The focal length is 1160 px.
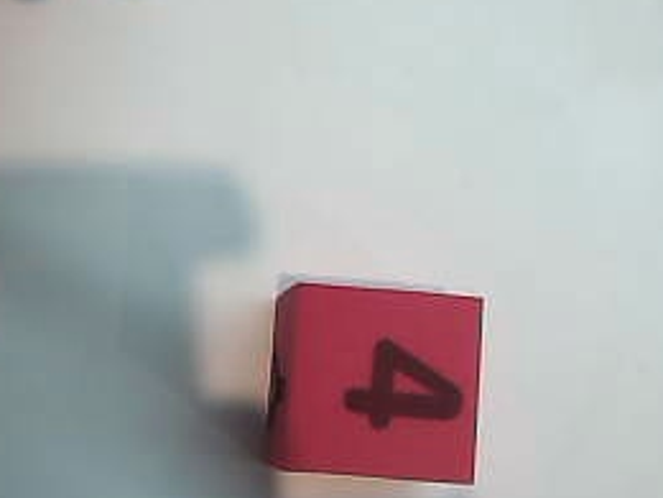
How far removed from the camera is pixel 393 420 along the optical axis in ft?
0.99

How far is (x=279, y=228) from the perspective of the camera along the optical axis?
354mm

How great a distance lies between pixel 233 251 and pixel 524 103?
10.5 centimetres

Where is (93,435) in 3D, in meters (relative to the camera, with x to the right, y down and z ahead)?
(-0.069, 0.054, 0.336)

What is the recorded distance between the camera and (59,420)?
13.20 inches

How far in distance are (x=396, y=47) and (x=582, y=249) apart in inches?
3.43

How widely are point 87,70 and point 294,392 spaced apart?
12.2 centimetres

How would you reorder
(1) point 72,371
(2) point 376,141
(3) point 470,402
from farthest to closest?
(2) point 376,141 > (1) point 72,371 > (3) point 470,402

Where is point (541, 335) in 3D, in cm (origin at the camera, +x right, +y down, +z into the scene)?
(6.6, 2.7, 36.3)

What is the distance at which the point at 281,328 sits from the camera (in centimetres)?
32.5

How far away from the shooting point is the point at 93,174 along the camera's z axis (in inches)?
13.64

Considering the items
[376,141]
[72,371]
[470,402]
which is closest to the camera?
[470,402]

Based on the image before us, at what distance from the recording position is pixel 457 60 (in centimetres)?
37.1

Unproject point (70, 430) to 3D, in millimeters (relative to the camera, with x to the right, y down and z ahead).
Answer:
(-76, 52, 335)

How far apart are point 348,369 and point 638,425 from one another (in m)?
0.12

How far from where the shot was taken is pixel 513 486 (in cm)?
35.5

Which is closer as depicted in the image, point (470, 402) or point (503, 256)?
point (470, 402)

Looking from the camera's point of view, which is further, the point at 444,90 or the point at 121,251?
the point at 444,90

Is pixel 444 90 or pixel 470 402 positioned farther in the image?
pixel 444 90

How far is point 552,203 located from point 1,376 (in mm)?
177

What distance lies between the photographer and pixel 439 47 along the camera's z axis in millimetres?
370

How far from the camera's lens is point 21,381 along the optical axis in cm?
33.5

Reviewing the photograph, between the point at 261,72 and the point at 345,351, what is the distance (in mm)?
103
